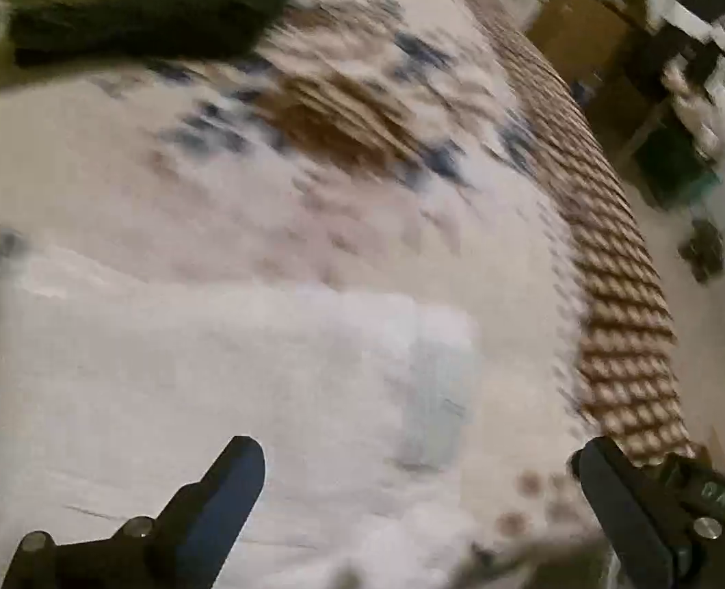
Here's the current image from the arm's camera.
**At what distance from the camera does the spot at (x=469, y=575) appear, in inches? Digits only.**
10.2

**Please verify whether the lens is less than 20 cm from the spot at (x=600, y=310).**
No

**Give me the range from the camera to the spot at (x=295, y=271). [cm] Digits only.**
31.0

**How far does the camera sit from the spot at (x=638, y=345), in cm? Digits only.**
39.8

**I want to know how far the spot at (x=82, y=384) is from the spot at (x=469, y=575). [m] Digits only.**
0.315

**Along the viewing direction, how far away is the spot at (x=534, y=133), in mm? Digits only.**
504

